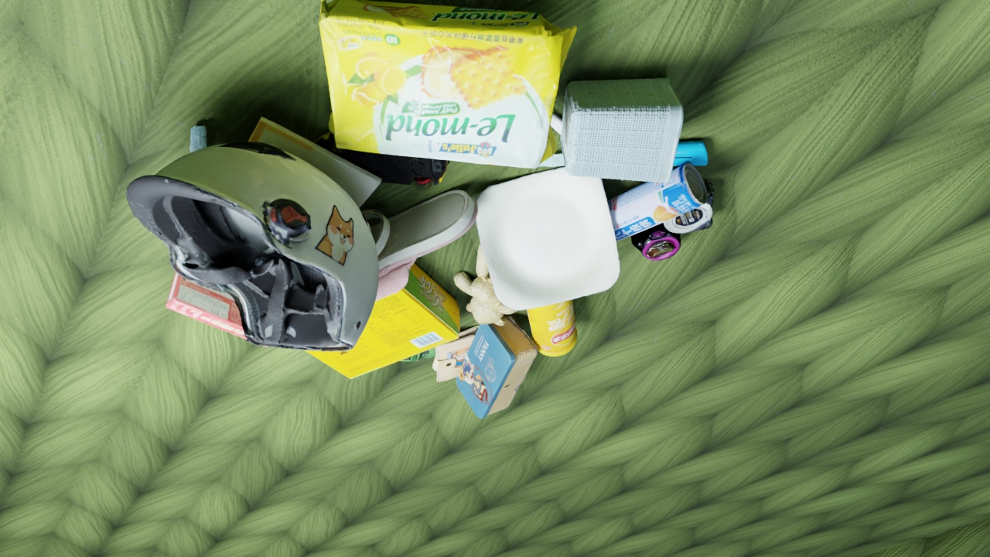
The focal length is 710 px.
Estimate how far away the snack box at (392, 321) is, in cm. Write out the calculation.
Endpoints: (341, 374), (444, 290)
Actual span ≈ 19.4 cm
Span in pixels = √((444 - 341)² + (374 - 290)²) = 133 px
Depth = focal length · actual span / span in pixels = 710 · 19.4 / 133 = 103.6 cm
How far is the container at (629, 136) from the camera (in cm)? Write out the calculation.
Endpoints: (561, 131), (681, 131)
Actual span ≈ 12.8 cm
Span in pixels = 681 - 561 = 120 px
Depth = focal length · actual span / span in pixels = 710 · 12.8 / 120 = 75.7 cm
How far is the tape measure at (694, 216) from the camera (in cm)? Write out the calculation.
Endpoints: (712, 183), (666, 229)
Actual span ≈ 8.3 cm
Span in pixels = √((712 - 666)² + (229 - 183)²) = 65 px
Depth = focal length · actual span / span in pixels = 710 · 8.3 / 65 = 90.7 cm
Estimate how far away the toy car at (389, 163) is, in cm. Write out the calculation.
Endpoints: (316, 141), (444, 173)
Actual span ≈ 15.0 cm
Span in pixels = √((444 - 316)² + (173 - 141)²) = 132 px
Depth = focal length · actual span / span in pixels = 710 · 15.0 / 132 = 80.7 cm
